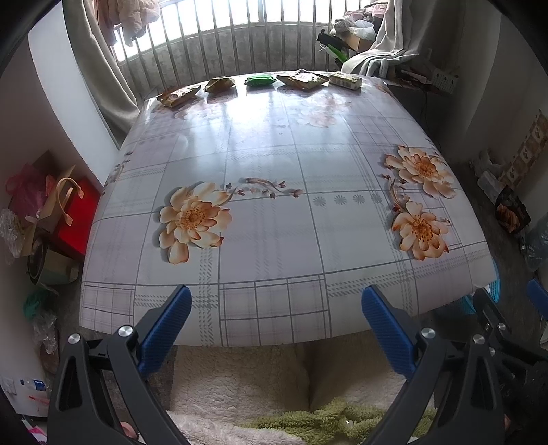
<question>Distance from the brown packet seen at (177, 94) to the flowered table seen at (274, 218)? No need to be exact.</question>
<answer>45 cm</answer>
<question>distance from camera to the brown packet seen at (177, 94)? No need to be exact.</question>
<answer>41 cm</answer>
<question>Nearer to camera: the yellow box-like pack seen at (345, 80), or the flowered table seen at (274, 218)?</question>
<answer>The flowered table</answer>
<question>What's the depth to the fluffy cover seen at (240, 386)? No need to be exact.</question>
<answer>17 cm</answer>
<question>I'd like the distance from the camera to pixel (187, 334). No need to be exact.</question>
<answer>17 cm</answer>
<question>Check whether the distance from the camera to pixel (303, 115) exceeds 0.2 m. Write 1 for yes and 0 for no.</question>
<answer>1</answer>
